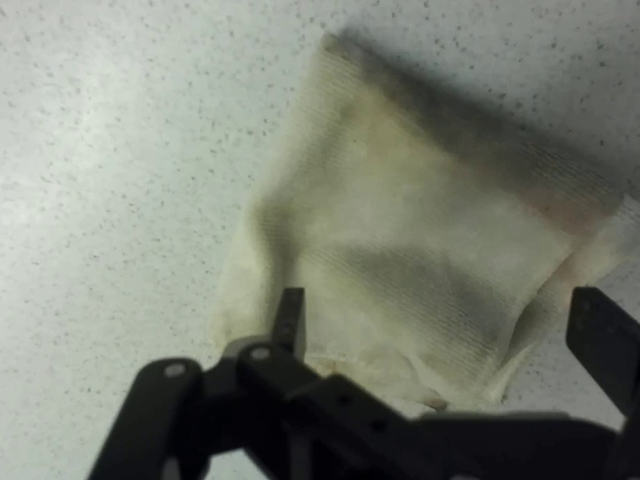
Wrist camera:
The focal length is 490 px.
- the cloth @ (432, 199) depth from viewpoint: 0.202 meters
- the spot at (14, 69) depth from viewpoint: 0.216 meters
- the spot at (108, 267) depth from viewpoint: 0.256 meters
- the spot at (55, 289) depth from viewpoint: 0.266 meters
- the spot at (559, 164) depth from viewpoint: 0.189 meters
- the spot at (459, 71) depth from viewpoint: 0.195 meters
